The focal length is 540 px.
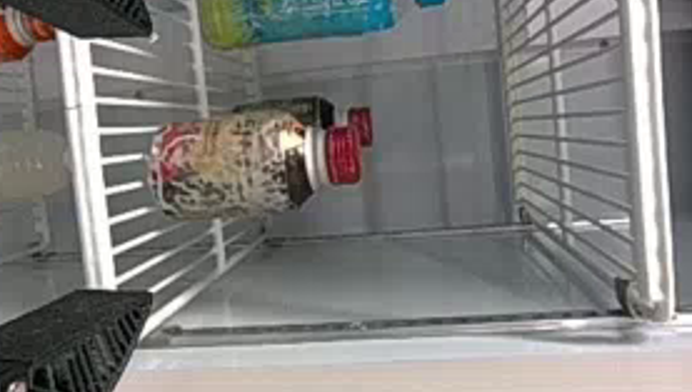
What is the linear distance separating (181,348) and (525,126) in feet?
1.310

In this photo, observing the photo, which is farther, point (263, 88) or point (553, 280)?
point (263, 88)

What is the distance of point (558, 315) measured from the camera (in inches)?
12.12

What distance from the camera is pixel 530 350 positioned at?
0.927 ft

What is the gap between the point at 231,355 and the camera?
1.039ft

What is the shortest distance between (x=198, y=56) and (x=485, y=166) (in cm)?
33.4

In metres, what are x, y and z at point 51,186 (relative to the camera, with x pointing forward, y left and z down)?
(0.536, 0.294, -0.010)

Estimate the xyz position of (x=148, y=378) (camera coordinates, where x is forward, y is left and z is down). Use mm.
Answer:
(294, 105, 97)

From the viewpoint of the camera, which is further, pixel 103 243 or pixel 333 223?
pixel 333 223

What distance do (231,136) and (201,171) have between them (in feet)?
0.091

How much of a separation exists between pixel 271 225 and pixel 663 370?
44.4 centimetres

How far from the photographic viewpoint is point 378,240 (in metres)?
0.582

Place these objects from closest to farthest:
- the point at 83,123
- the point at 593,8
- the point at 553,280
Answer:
the point at 83,123, the point at 553,280, the point at 593,8

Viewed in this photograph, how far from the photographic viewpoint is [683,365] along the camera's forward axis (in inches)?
9.88

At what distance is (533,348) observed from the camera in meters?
0.284

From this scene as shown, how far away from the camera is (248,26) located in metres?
0.438

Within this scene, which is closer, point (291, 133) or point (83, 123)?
point (83, 123)

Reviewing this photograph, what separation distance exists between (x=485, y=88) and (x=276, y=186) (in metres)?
0.348

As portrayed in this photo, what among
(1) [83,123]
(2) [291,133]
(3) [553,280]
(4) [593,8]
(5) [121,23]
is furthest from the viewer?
(4) [593,8]

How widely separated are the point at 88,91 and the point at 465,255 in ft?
1.092

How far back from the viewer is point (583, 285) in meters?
0.370

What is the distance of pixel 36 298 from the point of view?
1.491ft

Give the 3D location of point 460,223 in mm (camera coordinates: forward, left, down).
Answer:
(616, -129, 30)
